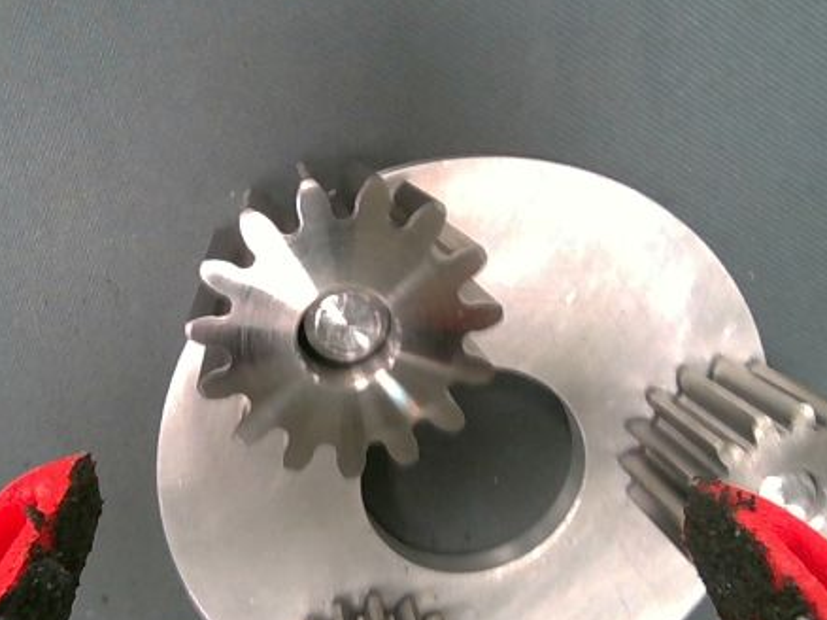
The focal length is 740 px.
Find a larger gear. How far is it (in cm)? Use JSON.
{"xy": [348, 329], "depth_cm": 12.3}
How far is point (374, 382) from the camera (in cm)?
12.1
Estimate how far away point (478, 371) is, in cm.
12.1
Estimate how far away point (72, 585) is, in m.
0.083
